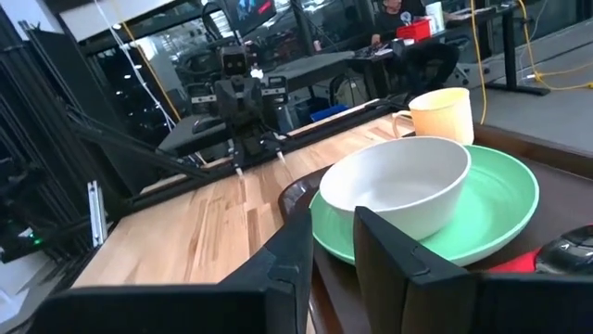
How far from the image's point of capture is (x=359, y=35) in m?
3.290

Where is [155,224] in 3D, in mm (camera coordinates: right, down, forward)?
(-307, 121, 629)

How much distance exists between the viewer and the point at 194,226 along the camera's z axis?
562 mm

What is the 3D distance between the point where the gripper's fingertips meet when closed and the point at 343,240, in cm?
25.8

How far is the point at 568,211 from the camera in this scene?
30.1 cm

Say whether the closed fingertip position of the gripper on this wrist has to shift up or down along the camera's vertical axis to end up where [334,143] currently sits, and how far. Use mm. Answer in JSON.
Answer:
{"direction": "up", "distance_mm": 76}

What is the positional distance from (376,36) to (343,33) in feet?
2.304

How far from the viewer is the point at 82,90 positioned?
2492mm

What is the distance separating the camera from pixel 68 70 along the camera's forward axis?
2425 millimetres

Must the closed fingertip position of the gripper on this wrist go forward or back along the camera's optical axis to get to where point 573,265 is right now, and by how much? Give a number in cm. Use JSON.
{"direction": "forward", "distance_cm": 12.2}

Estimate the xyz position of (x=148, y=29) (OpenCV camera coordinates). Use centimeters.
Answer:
(-153.7, -139.8, 300.8)

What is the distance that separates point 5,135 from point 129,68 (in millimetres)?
1419

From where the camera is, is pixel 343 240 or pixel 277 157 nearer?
pixel 343 240

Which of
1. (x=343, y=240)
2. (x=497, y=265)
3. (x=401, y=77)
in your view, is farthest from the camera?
(x=401, y=77)

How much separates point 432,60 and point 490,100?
0.664 metres

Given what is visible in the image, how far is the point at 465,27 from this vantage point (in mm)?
2376

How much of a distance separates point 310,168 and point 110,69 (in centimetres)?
320.0

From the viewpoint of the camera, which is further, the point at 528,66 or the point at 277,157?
the point at 528,66

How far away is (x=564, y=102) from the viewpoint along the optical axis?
2.232m

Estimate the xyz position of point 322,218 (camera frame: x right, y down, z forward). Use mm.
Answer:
(29, 65, 387)

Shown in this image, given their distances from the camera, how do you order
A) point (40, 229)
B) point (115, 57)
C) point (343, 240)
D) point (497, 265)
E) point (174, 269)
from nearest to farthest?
1. point (497, 265)
2. point (343, 240)
3. point (174, 269)
4. point (40, 229)
5. point (115, 57)

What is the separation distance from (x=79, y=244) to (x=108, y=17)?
9.712ft

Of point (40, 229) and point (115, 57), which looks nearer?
point (40, 229)

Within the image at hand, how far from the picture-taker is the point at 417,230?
29.5 cm

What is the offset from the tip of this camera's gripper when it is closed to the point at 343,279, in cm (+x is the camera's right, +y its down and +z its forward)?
(3.5, 10.1, 21.1)

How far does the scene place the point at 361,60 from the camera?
2.474 m

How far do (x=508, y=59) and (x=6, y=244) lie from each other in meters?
3.444
